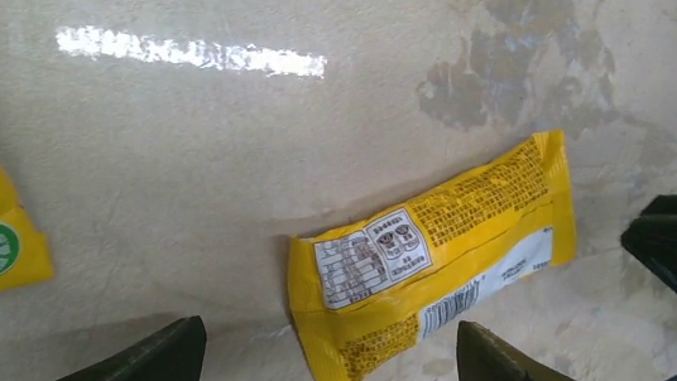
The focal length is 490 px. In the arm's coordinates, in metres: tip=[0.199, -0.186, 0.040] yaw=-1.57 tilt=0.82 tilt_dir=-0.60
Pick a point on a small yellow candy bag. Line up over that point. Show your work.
Small yellow candy bag: pixel (377, 283)
Spot straight below the gripper: (296, 309)
Offset right in the picture ~ 0.024 m
Offset up in the picture ~ 0.009 m
Picture right, in the arm's axes = (cos(yaw), sin(yaw)) = (cos(-1.57), sin(-1.57)) = (0.001, -1.000)
Picture up, in the arm's axes = (-sin(yaw), cos(yaw)) = (1.000, 0.001)
Move = offset right * picture right + offset up * picture up = 0.024 * (0.001, -1.000) + 0.009 * (1.000, 0.001) = (0.009, -0.024) m
Target = tip + move = (0.199, -0.186) + (0.009, -0.024) = (0.208, -0.210) m
Length of the move = sqrt(0.009**2 + (-0.024)**2) = 0.026 m
Lined up already (within 0.02 m)? 0.026 >= 0.02, so no
